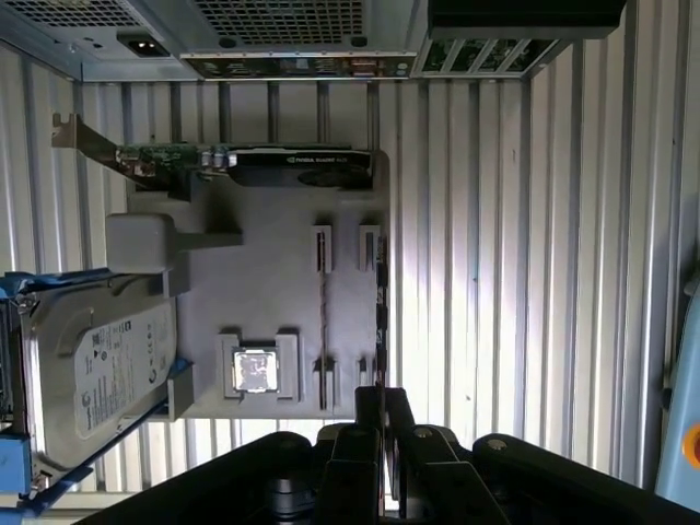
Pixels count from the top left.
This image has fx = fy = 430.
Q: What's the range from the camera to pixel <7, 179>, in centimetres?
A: 34.8 centimetres
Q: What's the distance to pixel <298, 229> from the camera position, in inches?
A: 13.4 inches
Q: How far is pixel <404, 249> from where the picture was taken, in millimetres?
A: 345 millimetres
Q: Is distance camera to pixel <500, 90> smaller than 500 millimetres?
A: Yes
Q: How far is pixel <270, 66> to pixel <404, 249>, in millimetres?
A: 167 millimetres
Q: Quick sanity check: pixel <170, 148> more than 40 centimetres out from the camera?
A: No
